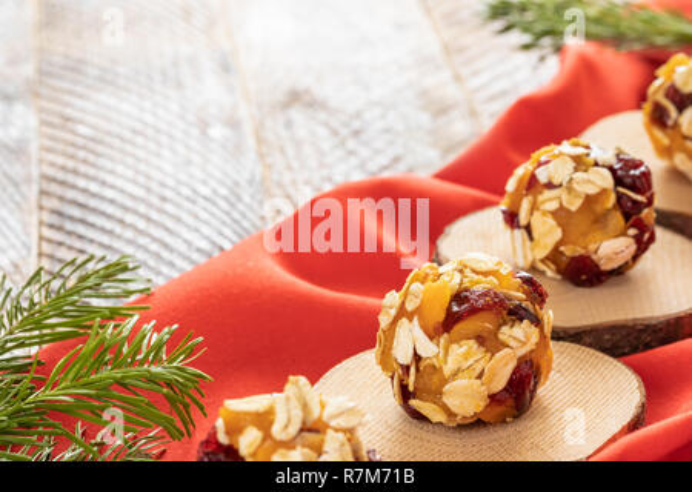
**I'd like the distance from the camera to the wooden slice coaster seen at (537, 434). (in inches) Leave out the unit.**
14.2

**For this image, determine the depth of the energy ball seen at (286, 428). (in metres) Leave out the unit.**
0.321

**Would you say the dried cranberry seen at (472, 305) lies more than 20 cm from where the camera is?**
yes

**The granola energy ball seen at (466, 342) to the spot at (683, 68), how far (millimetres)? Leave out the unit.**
148

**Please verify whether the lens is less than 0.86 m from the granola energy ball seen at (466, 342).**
yes

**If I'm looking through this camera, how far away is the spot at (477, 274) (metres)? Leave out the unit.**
0.367

